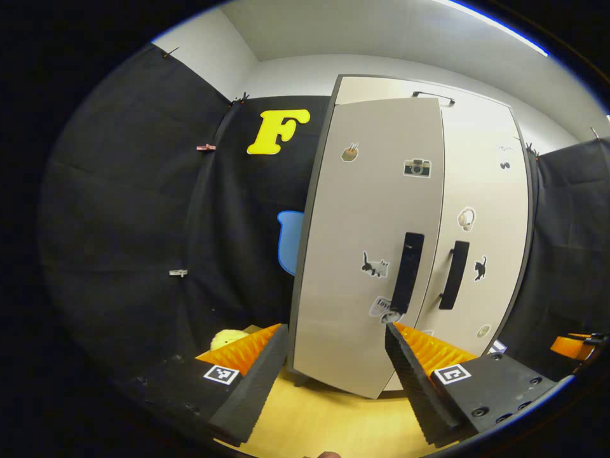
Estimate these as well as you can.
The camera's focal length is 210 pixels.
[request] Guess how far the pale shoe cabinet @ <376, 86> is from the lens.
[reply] It's roughly 394 mm from the lens.
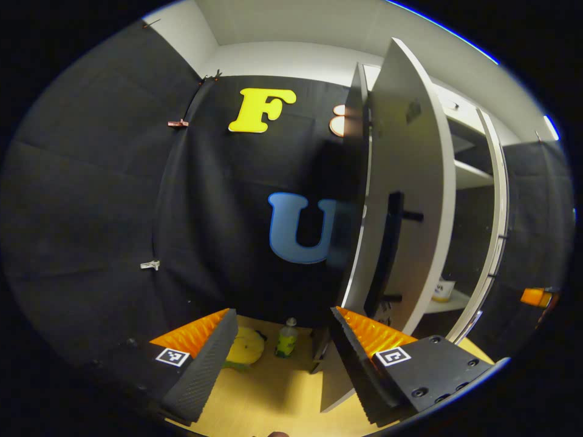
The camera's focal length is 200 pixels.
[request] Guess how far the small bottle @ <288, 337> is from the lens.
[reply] It's roughly 524 mm from the lens.
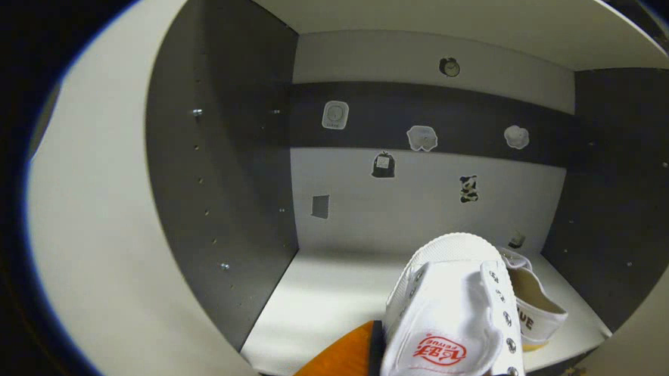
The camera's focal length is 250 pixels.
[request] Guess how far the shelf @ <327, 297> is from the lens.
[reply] It's roughly 319 mm from the lens.
